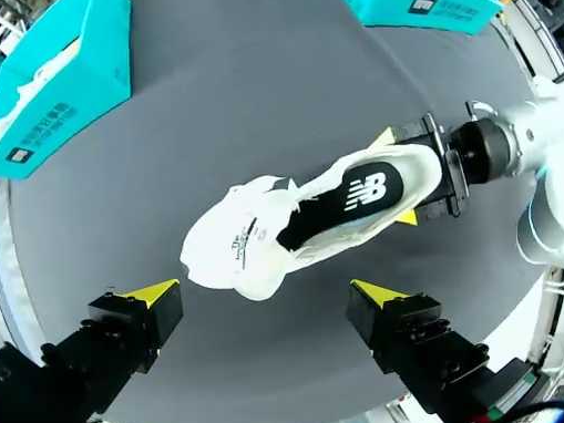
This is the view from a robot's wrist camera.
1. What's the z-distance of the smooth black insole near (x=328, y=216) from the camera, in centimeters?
About 25.7 centimeters.
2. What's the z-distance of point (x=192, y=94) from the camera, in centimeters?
About 28.3 centimeters.
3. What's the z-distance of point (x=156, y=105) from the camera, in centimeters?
About 28.2 centimeters.
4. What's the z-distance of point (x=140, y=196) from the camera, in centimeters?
About 28.4 centimeters.
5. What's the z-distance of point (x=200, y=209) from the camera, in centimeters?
About 28.6 centimeters.
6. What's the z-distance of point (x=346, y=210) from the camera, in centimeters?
About 25.5 centimeters.
